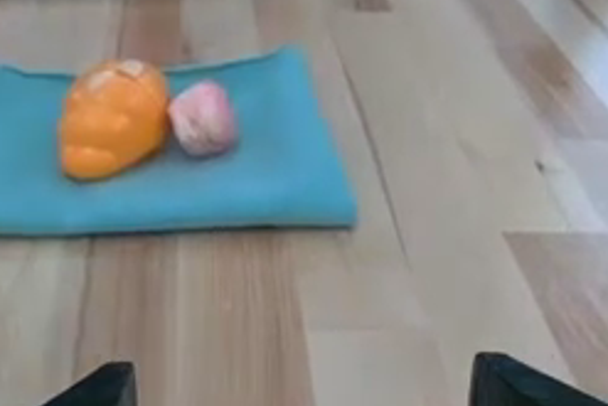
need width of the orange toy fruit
about 1.7 inches
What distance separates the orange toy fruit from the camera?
about 12.8 inches
